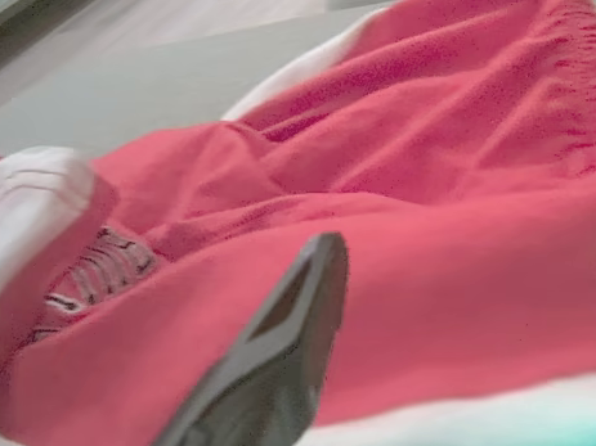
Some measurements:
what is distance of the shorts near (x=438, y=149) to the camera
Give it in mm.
The shorts near (x=438, y=149) sits about 204 mm away.
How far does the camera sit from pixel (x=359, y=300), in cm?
Somewhere near 14.6 cm.
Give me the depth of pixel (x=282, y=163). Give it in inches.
Pixel (x=282, y=163) sits about 9.4 in away.
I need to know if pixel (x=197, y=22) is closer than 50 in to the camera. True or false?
false
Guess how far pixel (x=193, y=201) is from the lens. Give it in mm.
Depth: 238 mm.
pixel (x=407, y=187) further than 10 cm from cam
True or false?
true
